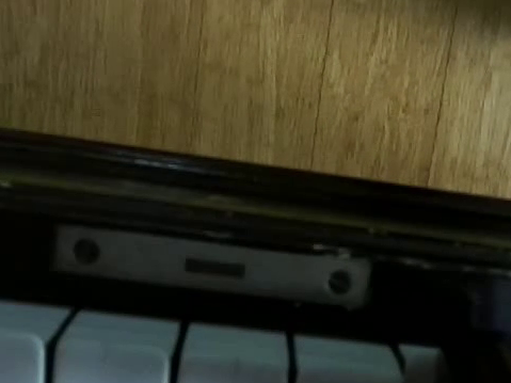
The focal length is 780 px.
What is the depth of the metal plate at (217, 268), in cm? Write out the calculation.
Real size ≈ 6.8 cm
Edge pixels: (56, 247), (369, 284)
Size in pixels = √((369 − 56)² + (284 − 247)²) = 315 px
Depth = focal length × real size / size in pixels = 780 × 6.8 / 315 = 16.8 cm
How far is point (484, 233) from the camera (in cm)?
20.1
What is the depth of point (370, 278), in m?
0.175
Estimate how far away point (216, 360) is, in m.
0.158
